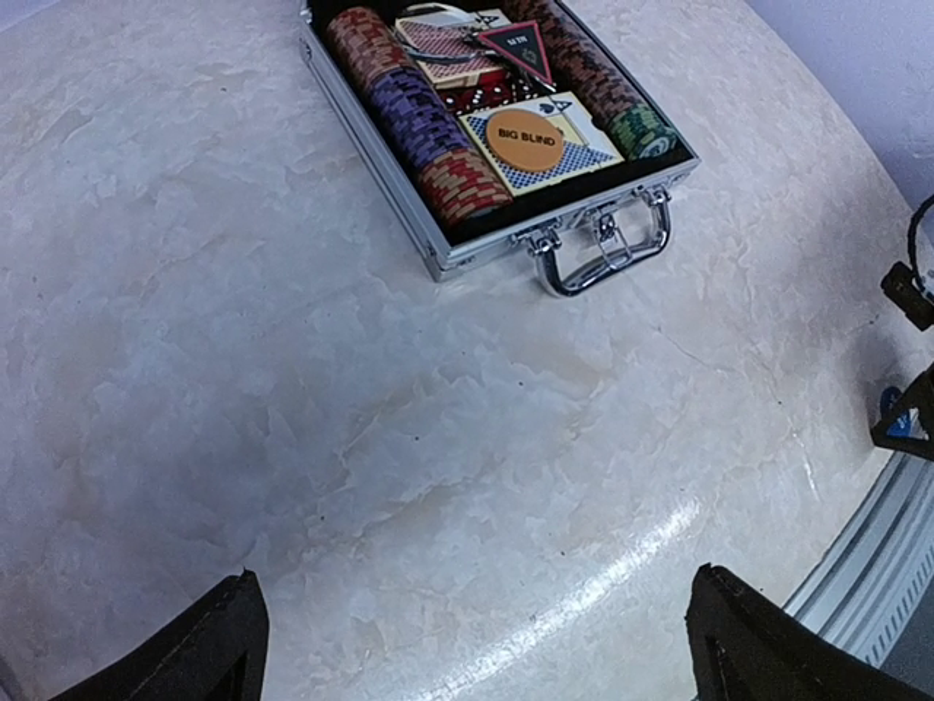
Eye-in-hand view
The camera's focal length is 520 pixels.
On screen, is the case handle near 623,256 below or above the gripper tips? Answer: In the picture, the case handle near 623,256 is above the gripper tips.
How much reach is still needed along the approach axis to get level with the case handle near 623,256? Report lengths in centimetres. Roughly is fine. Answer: Approximately 23 centimetres.
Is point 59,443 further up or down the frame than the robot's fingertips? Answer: In the frame, point 59,443 appears further up.
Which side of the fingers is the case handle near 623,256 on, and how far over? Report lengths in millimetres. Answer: Roughly 93 millimetres to the right.
